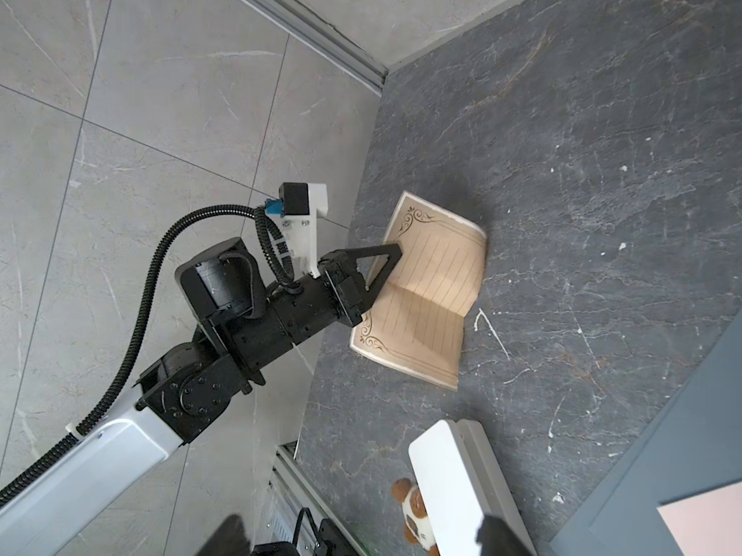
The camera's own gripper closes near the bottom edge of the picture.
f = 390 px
Question: gripper has to go left to reach the paper at (410, 331)?
Answer: no

Question: how much further does the gripper need to advance to be level with the paper at (410, 331)
(in metres)
Answer: Close to 0.325 m.

